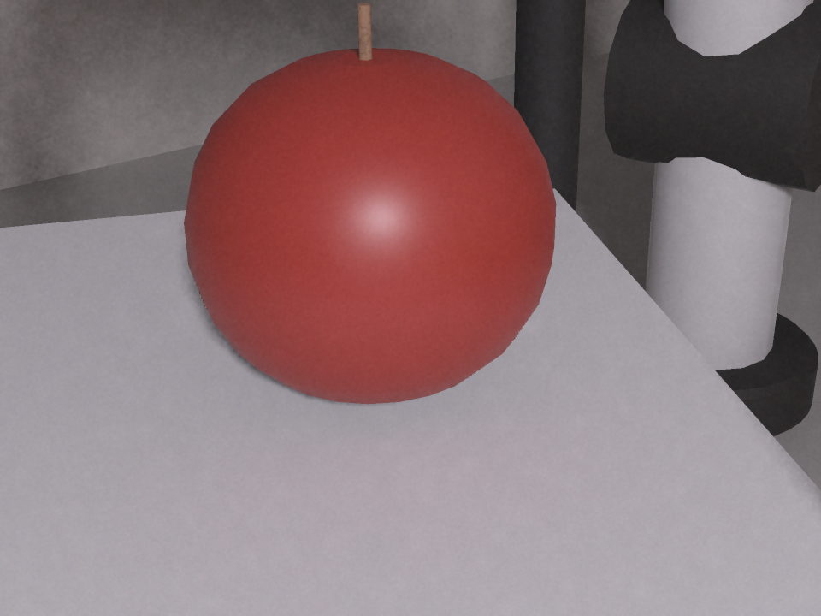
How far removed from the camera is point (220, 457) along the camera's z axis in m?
0.24

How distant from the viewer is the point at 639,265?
35.12 inches

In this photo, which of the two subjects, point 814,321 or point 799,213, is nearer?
point 814,321

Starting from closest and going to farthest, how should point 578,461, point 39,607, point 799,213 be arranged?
point 39,607, point 578,461, point 799,213

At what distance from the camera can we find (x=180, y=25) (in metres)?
1.09

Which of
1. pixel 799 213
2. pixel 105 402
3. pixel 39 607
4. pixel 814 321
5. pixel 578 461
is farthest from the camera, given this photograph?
pixel 799 213

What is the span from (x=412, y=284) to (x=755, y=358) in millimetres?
513

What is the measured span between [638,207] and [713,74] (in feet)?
1.27

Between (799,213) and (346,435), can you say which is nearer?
(346,435)

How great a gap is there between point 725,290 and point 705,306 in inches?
0.57

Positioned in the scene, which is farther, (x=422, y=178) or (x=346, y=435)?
(x=346, y=435)

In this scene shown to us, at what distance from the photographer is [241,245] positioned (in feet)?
0.72

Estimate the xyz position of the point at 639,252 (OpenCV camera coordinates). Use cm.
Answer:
(16.8, -4.1, 91.2)

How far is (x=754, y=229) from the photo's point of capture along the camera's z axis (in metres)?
0.65

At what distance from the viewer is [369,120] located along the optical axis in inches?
8.53

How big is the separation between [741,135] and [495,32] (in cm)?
72.2

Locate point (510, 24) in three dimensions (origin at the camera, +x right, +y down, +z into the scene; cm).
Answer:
(10.6, -29.9, 130.7)

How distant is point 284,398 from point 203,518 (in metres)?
0.04

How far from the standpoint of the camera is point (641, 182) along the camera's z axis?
103.9cm

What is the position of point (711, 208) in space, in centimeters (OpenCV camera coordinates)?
(15.7, -5.2, 64.5)

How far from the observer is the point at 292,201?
0.21 meters

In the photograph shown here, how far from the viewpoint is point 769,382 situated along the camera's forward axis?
2.206ft

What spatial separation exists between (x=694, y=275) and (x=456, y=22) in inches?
26.30
